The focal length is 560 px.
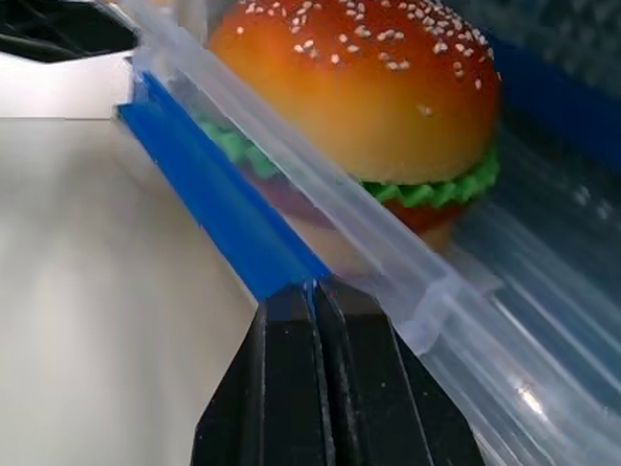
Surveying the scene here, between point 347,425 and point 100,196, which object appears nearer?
point 347,425

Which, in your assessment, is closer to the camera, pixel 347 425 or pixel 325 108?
pixel 347 425

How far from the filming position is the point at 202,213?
0.509 feet

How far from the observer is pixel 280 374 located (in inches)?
2.58

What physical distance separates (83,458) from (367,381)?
13.2 cm

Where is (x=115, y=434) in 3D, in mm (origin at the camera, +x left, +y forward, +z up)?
(62, 170, -64)

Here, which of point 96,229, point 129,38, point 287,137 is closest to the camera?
point 287,137

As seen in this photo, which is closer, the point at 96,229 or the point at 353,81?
the point at 353,81

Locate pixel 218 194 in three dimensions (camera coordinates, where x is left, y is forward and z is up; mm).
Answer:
(25, 153, 11)

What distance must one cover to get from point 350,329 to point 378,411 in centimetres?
1.4

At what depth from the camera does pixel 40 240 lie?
23.1 cm

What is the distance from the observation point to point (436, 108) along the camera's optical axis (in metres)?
0.17

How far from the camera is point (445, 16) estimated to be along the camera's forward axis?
0.622ft

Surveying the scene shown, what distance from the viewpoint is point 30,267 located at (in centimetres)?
21.7

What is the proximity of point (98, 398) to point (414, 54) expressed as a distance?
14.8cm

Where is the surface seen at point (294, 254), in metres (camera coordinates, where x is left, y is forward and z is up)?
(0.004, 0.127, -0.005)

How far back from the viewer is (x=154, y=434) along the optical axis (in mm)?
173

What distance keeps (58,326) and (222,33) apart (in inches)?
4.68

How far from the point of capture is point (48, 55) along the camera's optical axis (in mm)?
178

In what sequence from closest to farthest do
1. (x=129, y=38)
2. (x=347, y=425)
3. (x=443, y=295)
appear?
(x=347, y=425)
(x=443, y=295)
(x=129, y=38)

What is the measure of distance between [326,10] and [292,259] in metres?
0.09

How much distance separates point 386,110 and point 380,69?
1.2cm

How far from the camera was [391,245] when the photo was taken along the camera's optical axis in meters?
0.11
